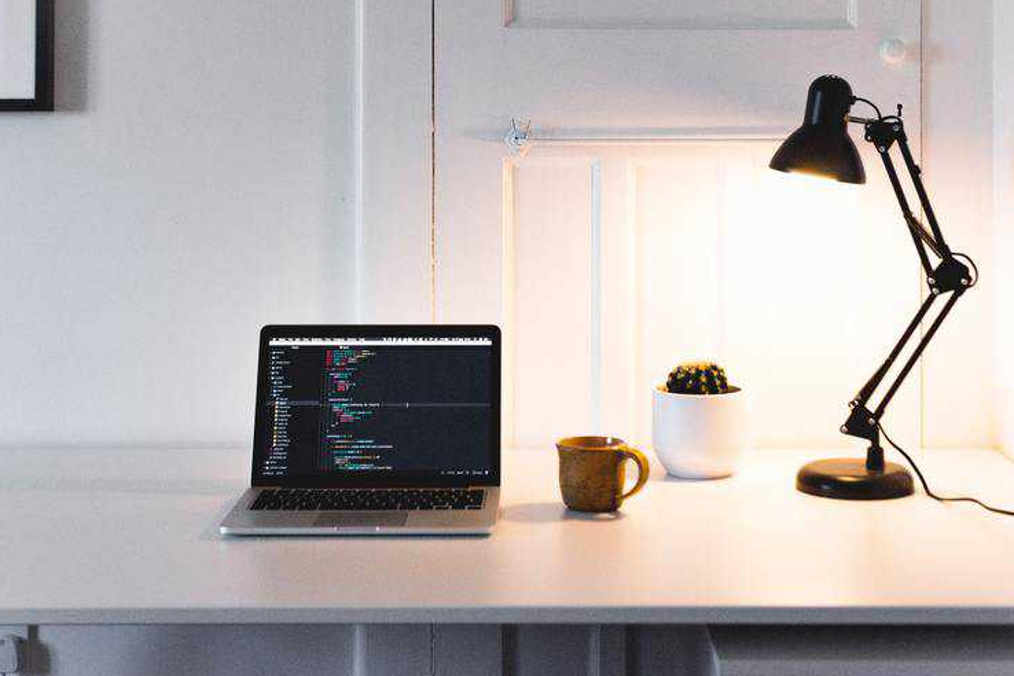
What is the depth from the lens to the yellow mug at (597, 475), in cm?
131.2
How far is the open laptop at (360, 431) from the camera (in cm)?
143.2
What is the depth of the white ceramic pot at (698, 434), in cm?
147.0
